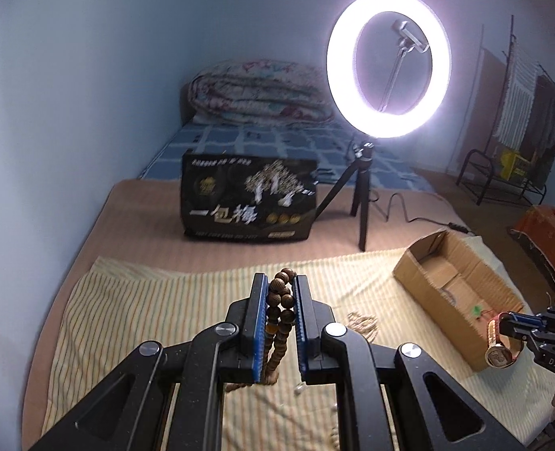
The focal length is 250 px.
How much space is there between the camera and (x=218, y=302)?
332 mm

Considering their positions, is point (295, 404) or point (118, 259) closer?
point (295, 404)

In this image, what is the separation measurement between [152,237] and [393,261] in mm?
456

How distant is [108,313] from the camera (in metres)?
0.274

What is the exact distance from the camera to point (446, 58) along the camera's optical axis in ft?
0.951

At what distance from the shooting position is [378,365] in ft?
0.202

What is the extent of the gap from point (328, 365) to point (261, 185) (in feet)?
1.205

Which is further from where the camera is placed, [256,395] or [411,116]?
[411,116]

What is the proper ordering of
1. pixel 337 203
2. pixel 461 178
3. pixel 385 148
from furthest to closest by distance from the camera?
pixel 461 178 > pixel 385 148 > pixel 337 203

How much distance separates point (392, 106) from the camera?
0.350 metres

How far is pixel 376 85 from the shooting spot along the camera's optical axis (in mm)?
319

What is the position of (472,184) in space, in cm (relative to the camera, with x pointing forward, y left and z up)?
(175.2, -181.7, 37.0)

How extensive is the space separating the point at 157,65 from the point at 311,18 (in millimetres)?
1031

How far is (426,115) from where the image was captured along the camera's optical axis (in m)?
0.367

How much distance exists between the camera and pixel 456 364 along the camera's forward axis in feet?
0.849

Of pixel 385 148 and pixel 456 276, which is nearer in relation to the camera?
pixel 456 276

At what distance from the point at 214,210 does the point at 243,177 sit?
0.072 meters

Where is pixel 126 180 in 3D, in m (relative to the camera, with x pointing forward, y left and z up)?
(0.524, 0.377, 0.110)

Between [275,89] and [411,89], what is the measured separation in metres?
0.809

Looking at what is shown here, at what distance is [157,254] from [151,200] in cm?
17.6

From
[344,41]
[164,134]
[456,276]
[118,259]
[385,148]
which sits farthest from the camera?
[385,148]

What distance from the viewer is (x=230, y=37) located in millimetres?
1105

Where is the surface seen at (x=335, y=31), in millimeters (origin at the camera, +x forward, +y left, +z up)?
(242, -76, 252)
